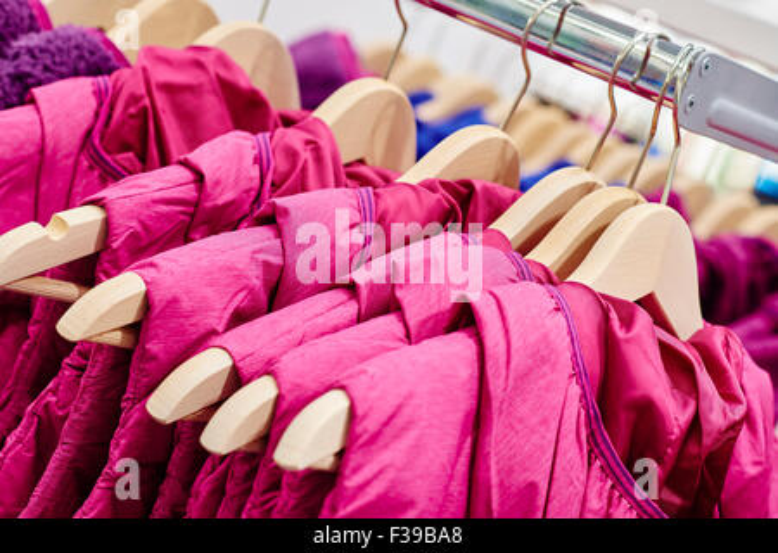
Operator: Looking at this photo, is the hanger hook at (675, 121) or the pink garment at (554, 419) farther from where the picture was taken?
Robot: The hanger hook.
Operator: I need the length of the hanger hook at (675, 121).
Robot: 8.7 centimeters.
